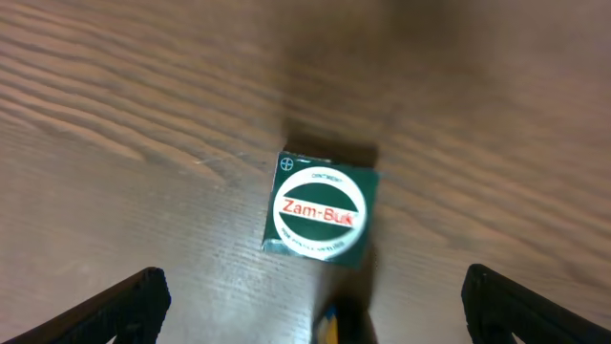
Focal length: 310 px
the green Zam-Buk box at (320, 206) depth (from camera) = 18.8 centimetres.
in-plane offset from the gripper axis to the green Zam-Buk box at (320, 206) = 0.8 centimetres to the right, 2.9 centimetres down.
